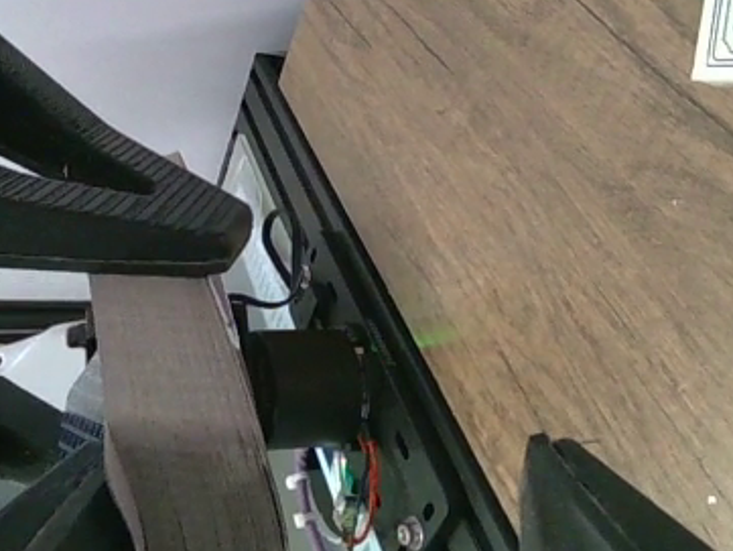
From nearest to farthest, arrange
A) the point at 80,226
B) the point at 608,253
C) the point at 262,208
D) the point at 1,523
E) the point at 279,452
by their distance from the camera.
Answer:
the point at 1,523, the point at 80,226, the point at 608,253, the point at 279,452, the point at 262,208

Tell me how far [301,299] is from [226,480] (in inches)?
16.84

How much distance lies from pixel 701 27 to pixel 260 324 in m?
0.402

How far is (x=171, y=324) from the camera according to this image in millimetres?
102

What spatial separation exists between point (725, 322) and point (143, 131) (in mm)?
499

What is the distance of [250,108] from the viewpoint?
0.625 m

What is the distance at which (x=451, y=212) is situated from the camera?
383 mm

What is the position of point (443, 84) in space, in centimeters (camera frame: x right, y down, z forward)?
(3.8, -9.5, 39.0)

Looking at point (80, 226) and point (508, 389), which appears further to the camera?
point (508, 389)

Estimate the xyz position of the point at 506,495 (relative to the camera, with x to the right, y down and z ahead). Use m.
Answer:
(0.059, 0.092, 0.348)

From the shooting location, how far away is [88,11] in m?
0.545

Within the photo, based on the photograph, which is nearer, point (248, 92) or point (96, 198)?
point (96, 198)

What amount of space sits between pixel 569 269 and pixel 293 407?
0.161 m

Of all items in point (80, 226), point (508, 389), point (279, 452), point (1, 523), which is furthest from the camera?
point (279, 452)

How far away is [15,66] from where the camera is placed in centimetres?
13.2

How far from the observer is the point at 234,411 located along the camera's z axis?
0.089 m

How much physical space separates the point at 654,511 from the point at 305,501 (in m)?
0.443

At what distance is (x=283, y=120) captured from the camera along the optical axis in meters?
0.568

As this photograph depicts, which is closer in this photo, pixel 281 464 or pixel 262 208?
pixel 281 464

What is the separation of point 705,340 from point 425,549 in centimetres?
18.2

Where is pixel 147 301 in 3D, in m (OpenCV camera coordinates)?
(-0.029, 0.003, 0.105)

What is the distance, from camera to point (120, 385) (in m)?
0.089

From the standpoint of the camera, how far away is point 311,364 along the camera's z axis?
41.1 cm
